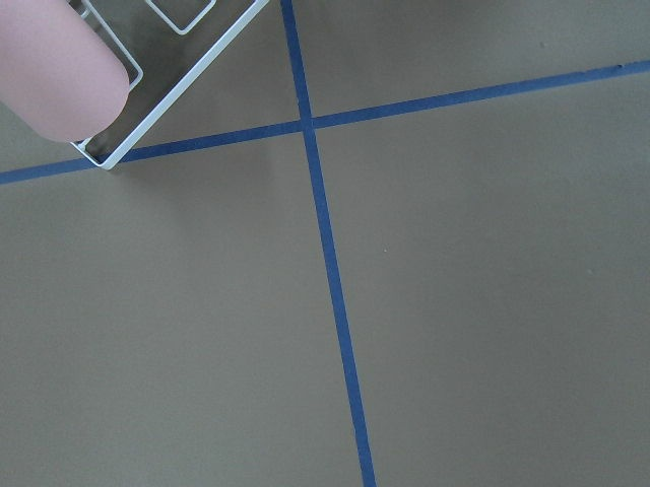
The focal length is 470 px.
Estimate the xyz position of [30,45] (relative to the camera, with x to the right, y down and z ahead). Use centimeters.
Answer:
(-17.8, -12.2, 28.4)

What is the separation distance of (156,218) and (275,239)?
103 mm

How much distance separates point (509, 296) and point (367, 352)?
127mm

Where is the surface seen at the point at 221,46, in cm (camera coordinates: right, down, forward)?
(-8.9, -17.1, 40.4)

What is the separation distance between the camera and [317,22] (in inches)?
16.06

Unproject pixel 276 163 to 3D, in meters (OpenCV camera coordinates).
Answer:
(-0.041, -0.070, 0.402)

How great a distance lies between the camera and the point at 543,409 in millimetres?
386

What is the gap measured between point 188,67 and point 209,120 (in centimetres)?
5.0

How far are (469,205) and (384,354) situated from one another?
0.471ft

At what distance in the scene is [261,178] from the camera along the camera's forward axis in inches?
15.80

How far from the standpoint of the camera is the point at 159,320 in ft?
1.298

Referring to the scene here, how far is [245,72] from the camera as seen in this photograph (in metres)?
0.406

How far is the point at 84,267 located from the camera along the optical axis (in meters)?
0.399

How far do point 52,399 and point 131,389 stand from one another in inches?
2.66

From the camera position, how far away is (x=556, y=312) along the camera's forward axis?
0.390m

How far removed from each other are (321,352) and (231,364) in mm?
76

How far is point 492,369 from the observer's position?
389 mm

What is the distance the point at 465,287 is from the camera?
39.3 centimetres
